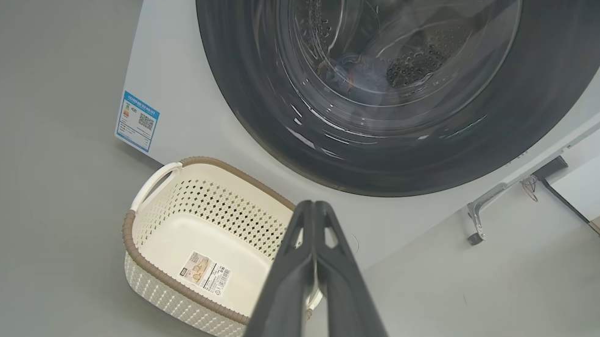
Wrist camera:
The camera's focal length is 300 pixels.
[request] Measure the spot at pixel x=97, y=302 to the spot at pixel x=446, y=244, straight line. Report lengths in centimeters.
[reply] 107.1 centimetres
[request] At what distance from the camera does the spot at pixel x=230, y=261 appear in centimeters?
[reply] 55.9 centimetres
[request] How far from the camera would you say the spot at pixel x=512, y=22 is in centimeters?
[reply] 33.7 centimetres
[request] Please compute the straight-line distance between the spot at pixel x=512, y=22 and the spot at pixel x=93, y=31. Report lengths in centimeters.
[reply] 89.0 centimetres
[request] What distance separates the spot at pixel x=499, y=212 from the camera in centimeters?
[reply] 165.5 centimetres
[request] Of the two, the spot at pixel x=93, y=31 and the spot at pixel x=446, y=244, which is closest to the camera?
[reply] the spot at pixel x=93, y=31
